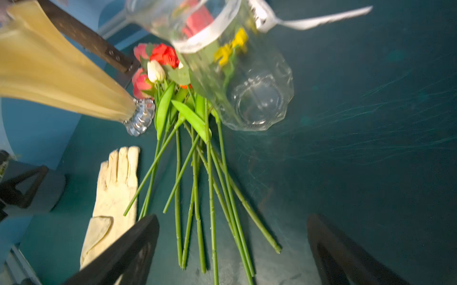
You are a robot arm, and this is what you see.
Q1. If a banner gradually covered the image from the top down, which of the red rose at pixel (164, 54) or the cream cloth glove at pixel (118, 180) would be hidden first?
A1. the red rose

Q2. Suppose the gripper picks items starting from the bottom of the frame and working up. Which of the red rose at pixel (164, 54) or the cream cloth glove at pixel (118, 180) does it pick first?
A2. the cream cloth glove

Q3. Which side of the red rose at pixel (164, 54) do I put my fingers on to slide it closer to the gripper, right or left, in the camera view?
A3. left

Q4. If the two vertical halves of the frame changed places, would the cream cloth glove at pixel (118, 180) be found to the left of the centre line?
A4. no

